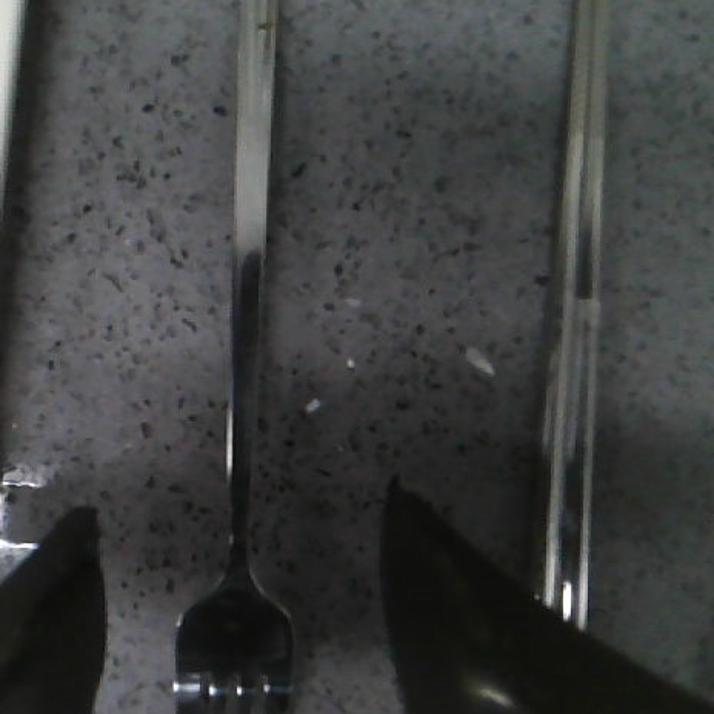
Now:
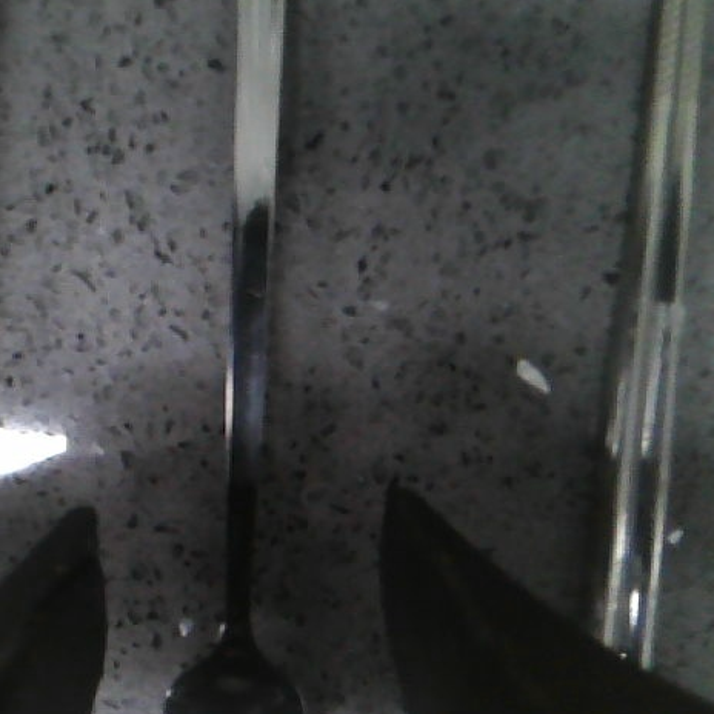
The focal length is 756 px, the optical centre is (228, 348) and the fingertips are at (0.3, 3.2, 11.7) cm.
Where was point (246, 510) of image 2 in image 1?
[245, 472]
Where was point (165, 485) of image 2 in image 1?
[177, 451]
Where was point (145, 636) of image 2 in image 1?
[160, 581]
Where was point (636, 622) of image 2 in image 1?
[572, 572]
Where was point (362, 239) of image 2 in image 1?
[338, 248]
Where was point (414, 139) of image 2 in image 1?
[379, 169]
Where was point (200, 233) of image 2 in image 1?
[207, 243]
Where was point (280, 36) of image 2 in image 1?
[270, 91]
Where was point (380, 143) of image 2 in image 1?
[352, 172]
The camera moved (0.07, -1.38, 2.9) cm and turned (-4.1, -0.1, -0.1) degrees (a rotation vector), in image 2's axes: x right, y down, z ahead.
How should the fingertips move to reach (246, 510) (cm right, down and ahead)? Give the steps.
Match in image 1: (245, 472)
Lens distortion: small
With the camera's turn undone = (245, 472) rotated by (4.1, 0.1, 0.1) degrees = (246, 417)
Parallax in y = 417 − 510 = -93 px
Pixels from centre = 417 − 348 = 69 px
Depth = (focal length × move down − pixels from centre × move ahead) ÷ parallax = (756 × (-1.38) − 69 × 2.9) ÷ (-93) = (-1043.28 − 200.1) ÷ (-93) = -1243.38 ÷ (-93) = 13.4 cm
Right of the camera = (x − centre x) × depth ÷ focal length = (246 − 228) × 13.4 ÷ 756 = 0.3 cm
Down from the camera = (y − centre y) × depth ÷ focal length = (510 − 348) × 13.4 ÷ 756 = 2.9 cm
Offset = (right, down, depth) − fingertips = (0.3, 2.9, 13.4) − (0.3, 3.2, 11.7) = (0.0, -0.3, 1.7) cm
If I closed now, would that point be between the fingertips? no
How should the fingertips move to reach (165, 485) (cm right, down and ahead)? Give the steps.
Match in image 1: (177, 451)
Lens distortion: small
With the camera's turn undone = (177, 451) rotated by (4.1, 0.1, 0.1) degrees = (179, 396)
Parallax in y = 396 − 485 = -89 px
Pixels from centre = 396 − 348 = 48 px
Depth = (focal length × move down − pixels from centre × move ahead) ÷ parallax = (756 × (-1.38) − 48 × 2.9) ÷ (-89) = (-1043.28 − 139.2) ÷ (-89) = -1182.48 ÷ (-89) = 13.3 cm
Right of the camera = (x − centre x) × depth ÷ focal length = (165 − 228) × 13.3 ÷ 756 = -1.1 cm
Down from the camera = (y − centre y) × depth ÷ focal length = (485 − 348) × 13.3 ÷ 756 = 2.4 cm
Offset = (right, down, depth) − fingertips = (-1.1, 2.4, 13.3) − (0.3, 3.2, 11.7) = (-1.4, -0.8, 1.6) cm
If I closed now, would that point be between the fingertips? no
